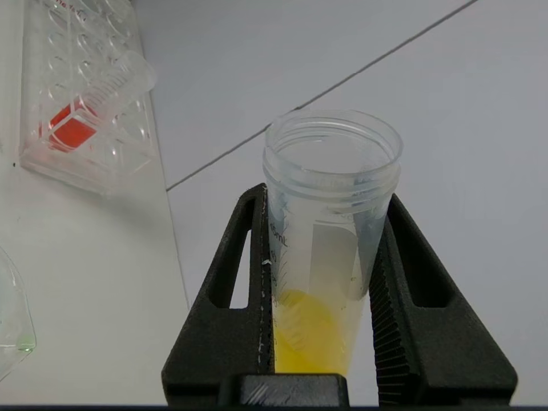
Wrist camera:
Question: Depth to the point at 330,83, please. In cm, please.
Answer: 39.2 centimeters, roughly.

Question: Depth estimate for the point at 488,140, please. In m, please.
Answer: Around 0.298 meters.

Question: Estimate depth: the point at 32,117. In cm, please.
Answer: 33.7 centimeters from the camera.

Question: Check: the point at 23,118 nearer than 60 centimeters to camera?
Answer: yes

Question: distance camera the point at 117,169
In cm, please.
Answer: I'd estimate 36.8 centimeters.

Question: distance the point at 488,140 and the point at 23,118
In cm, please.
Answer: Close to 39.6 centimeters.

